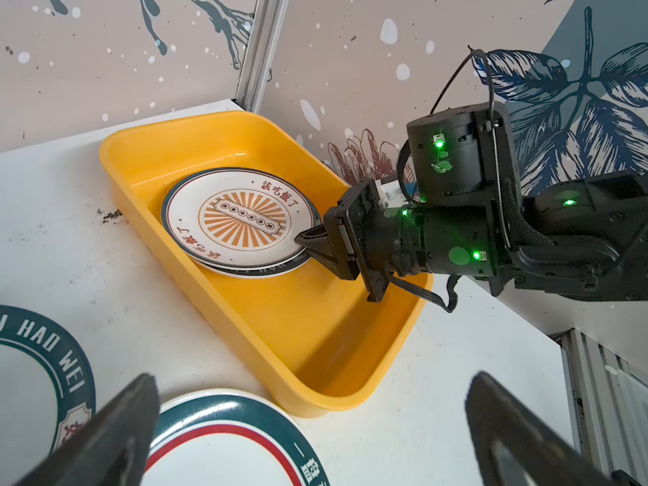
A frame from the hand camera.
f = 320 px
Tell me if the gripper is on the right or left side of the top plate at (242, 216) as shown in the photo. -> right
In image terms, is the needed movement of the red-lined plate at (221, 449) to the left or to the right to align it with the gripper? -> right
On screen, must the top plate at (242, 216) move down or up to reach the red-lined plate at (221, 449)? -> down
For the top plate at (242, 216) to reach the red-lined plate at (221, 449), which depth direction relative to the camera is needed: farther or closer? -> closer
